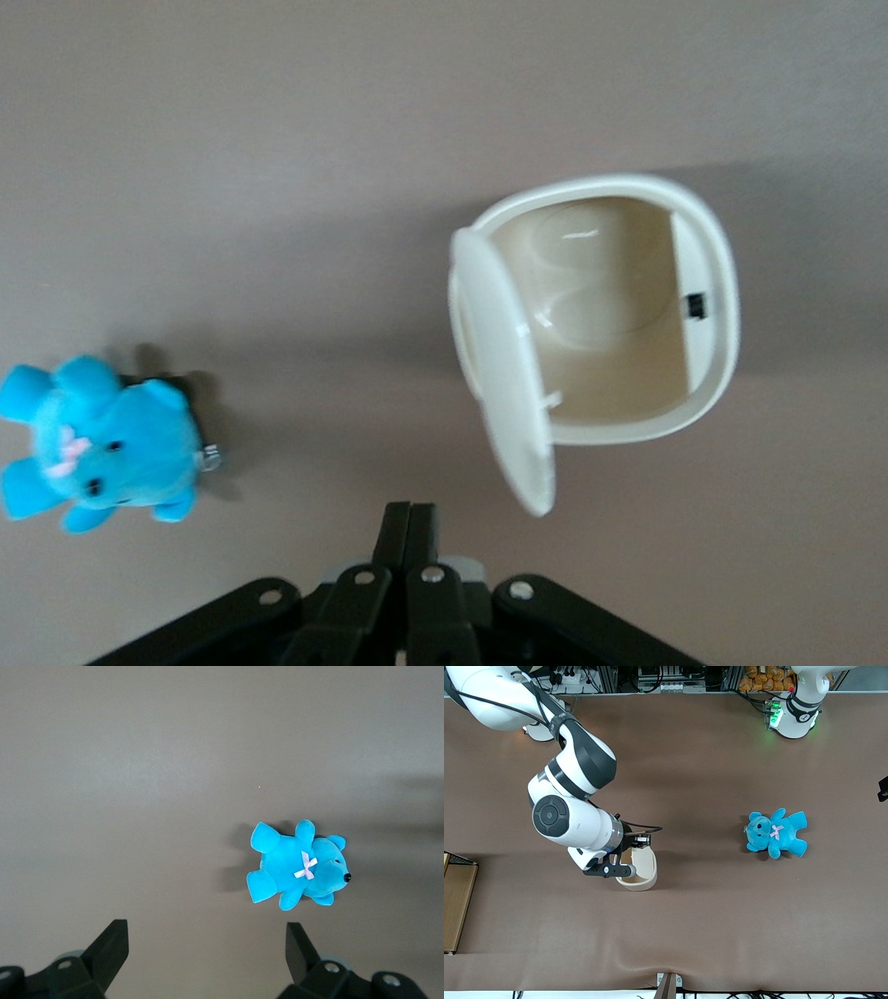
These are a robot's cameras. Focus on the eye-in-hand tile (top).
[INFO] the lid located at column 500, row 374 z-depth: 22.1 centimeters
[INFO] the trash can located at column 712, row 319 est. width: 13.5 centimeters
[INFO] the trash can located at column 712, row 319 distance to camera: 23.7 centimeters
